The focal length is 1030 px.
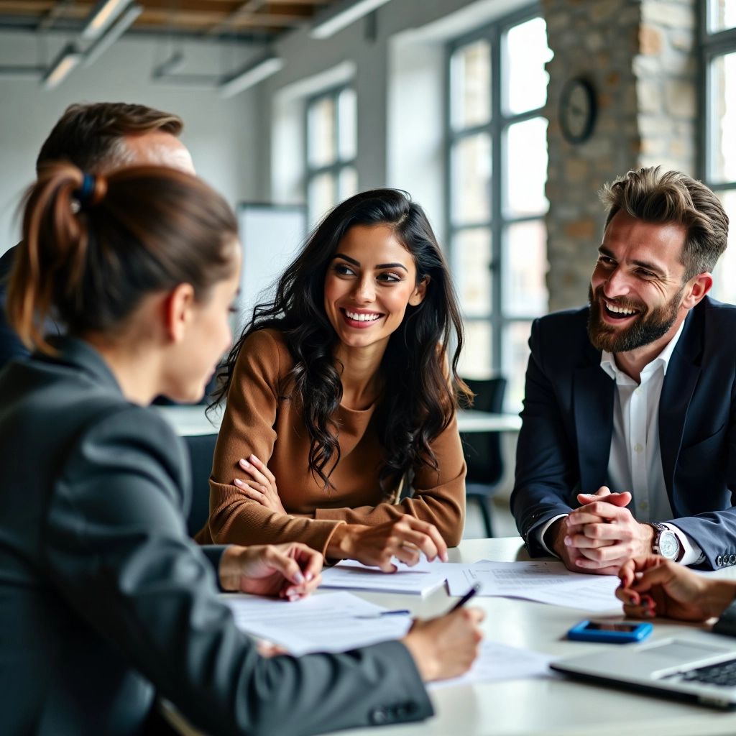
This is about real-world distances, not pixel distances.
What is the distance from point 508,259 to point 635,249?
5.19 m

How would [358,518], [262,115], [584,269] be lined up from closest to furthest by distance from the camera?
[358,518], [584,269], [262,115]

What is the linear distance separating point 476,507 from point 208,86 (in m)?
4.58

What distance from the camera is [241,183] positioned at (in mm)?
11055

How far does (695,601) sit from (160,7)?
8.72 m

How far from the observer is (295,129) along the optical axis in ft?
35.8

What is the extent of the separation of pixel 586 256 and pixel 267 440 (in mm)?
3960

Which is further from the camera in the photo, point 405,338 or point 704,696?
point 405,338

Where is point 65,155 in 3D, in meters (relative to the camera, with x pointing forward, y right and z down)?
(2.35, -0.69, -0.48)

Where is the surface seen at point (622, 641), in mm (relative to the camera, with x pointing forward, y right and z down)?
(1519, 374, 402)

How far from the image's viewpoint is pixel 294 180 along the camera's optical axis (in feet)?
35.9

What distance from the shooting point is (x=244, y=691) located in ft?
3.67

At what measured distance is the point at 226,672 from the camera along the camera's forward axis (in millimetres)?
1113

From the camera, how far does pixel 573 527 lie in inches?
79.7

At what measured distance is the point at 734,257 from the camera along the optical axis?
17.8ft

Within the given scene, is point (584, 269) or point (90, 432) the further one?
point (584, 269)

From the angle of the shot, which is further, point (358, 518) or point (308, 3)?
point (308, 3)

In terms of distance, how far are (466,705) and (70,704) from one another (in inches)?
18.5

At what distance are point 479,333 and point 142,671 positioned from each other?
7026mm

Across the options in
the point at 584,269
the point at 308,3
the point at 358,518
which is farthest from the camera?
the point at 308,3

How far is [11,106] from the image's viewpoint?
1005 cm

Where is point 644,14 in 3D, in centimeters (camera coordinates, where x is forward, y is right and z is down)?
(536, 143, -184)

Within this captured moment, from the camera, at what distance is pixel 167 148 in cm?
242
